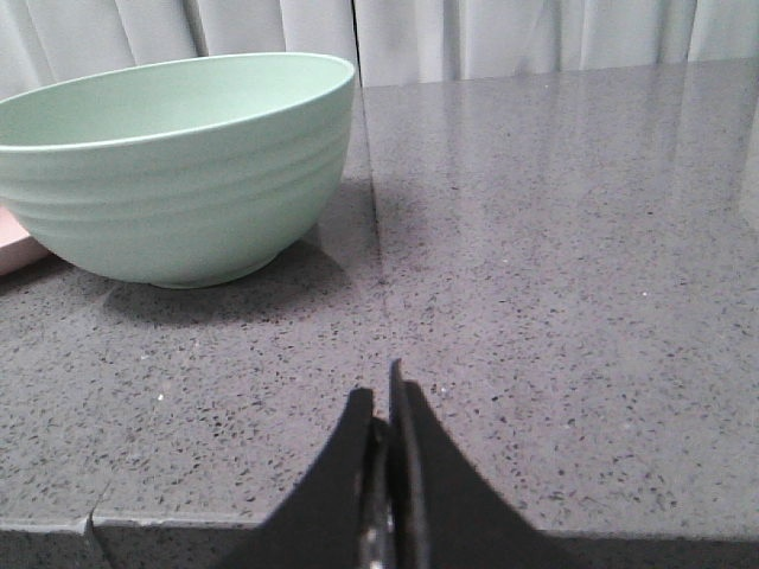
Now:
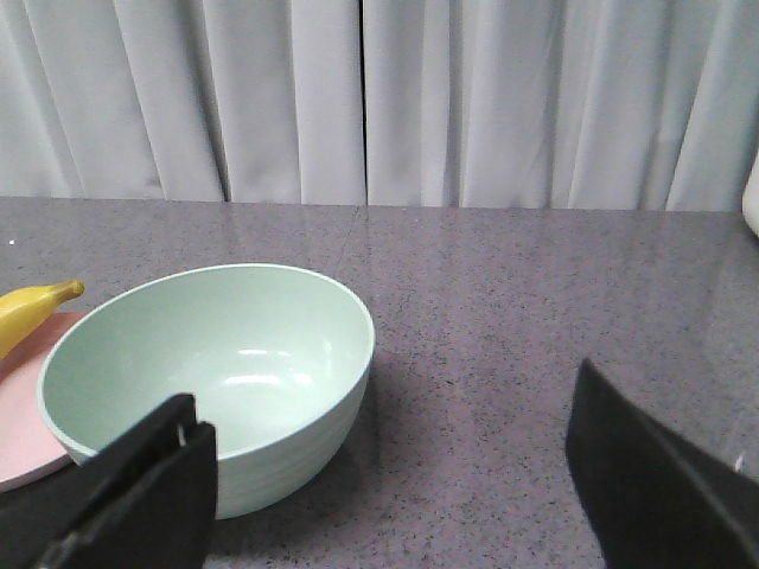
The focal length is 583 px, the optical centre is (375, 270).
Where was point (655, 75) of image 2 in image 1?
out of view
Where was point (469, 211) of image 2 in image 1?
[472, 81]
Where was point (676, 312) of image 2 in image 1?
[710, 121]
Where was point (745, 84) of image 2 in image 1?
out of view
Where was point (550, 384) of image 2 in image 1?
[571, 180]
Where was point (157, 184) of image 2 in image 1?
hidden
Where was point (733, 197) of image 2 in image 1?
out of view
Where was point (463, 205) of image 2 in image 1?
[465, 77]
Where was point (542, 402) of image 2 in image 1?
[562, 192]
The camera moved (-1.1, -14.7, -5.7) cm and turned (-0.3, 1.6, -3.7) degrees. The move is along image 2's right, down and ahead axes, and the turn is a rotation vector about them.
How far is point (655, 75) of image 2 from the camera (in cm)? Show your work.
Same point in image 1: out of view, so can't triangulate
Estimated depth ≈ 66.6 cm
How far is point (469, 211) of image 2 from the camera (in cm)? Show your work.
Same point in image 1: (472, 81)
Lens distortion: small
With the camera's turn undone = (472, 81) rotated by (0.3, -1.6, 3.7) degrees = (468, 85)
Disparity in y = 85 − 211 = -126 px
Pixels from centre = 85 − 270 = -185 px
Depth = (focal length × move down − pixels from centre × move ahead) / disparity = (583 × (-14.7) − (-185) × (-5.7)) / (-126) = (-8570.1 − 1054.5) / (-126) = -9624.6 / (-126) = 76.4 cm
